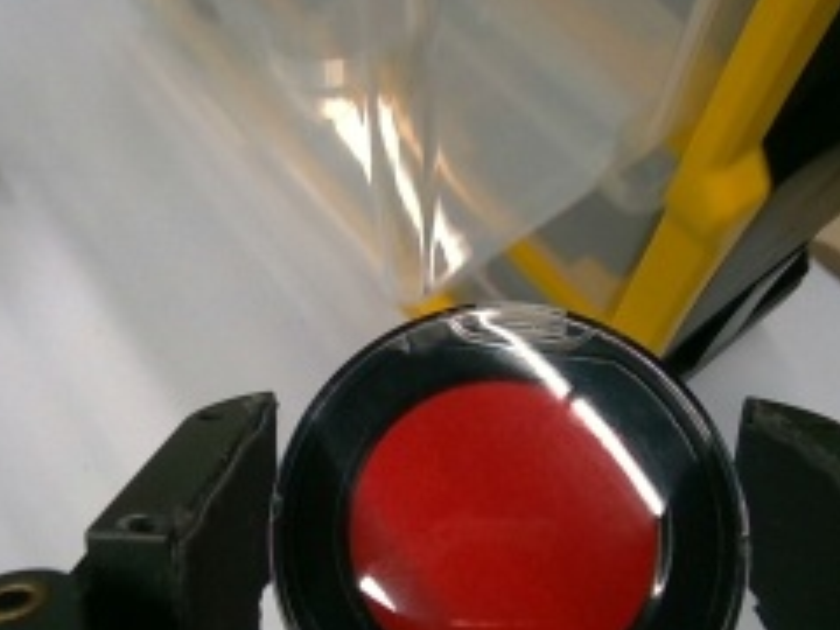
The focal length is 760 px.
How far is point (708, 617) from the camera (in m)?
0.08
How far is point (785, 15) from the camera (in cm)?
14.0
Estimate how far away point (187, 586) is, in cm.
6.5
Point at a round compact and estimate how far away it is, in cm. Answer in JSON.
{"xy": [509, 526], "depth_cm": 8.2}
